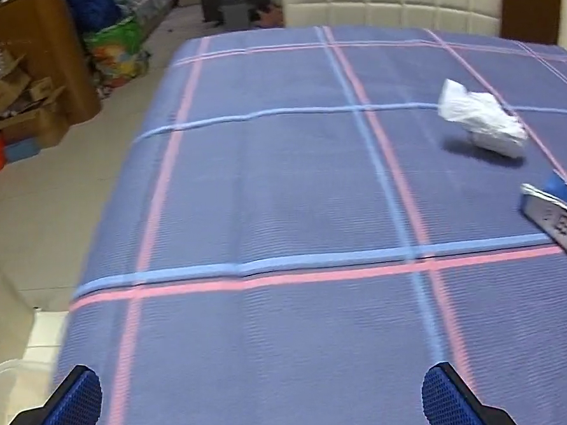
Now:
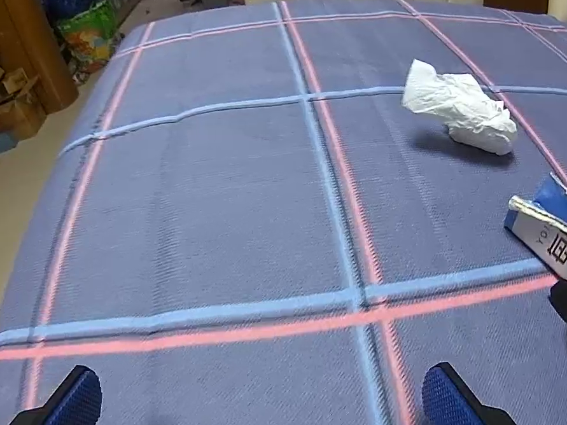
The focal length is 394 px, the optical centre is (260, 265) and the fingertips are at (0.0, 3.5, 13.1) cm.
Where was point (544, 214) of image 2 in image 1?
[550, 196]
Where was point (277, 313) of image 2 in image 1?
[348, 262]
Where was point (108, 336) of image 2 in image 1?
[206, 278]
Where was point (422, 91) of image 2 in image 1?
[453, 104]
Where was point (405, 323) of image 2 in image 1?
[450, 271]
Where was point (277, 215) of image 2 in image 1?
[342, 194]
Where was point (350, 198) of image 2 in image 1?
[400, 184]
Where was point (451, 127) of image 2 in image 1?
[475, 133]
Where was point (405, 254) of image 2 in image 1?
[445, 225]
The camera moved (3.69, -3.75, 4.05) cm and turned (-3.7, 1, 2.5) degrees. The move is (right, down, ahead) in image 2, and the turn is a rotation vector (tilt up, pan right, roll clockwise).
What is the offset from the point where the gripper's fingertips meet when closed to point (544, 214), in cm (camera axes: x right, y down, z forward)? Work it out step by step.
Match in image 1: (550, 196)
Lens distortion: too large to triangulate
Depth by eye ≈ 14.8 cm
Right of the camera ≈ 13.2 cm
Down from the camera ≈ -2.4 cm
Offset = (right, down, depth) - fingertips = (13.2, -2.4, 14.8) - (0.0, 3.5, 13.1) = (13.2, -5.9, 1.7) cm
If I closed now, would that point be between the fingertips? no
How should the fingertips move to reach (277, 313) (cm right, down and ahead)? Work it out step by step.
Match in image 1: (348, 262)
Lens distortion: small
With the camera's turn undone = (348, 262) rotated by (3.7, -1, -2.5) degrees = (340, 233)
Shift in y = 233 - 313 = -80 px
Pixels from centre = 233 - 265 = -32 px
Depth = (focal length × move down - pixels from centre × move ahead) / shift = (394 × (-3.75) - (-32) × 4.05) / (-80) = (-1477.5 - (-129.6)) / (-80) = -1347.9 / (-80) = 16.8 cm
Right of the camera = (x - centre x) × depth / focal length = (277 - 260) × 16.8 / 394 = 0.7 cm
Down from the camera = (y - centre y) × depth / focal length = (313 - 265) × 16.8 / 394 = 2.0 cm
Offset = (right, down, depth) - fingertips = (0.7, 2.0, 16.8) - (0.0, 3.5, 13.1) = (0.7, -1.5, 3.7) cm
If I closed now, would that point be between the fingertips? no
